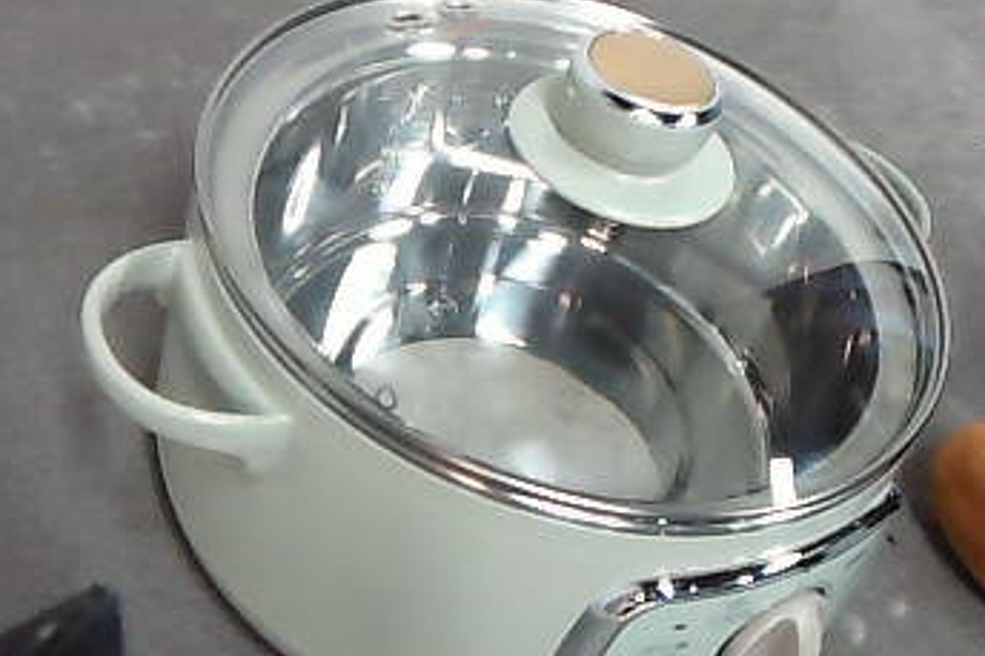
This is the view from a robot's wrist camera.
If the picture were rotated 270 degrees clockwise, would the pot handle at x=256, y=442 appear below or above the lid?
below
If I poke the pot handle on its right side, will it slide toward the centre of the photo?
no
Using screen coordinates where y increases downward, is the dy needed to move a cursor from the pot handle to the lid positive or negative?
negative
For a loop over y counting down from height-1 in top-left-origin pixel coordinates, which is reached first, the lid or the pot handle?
the pot handle
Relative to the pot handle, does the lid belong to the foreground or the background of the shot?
the background
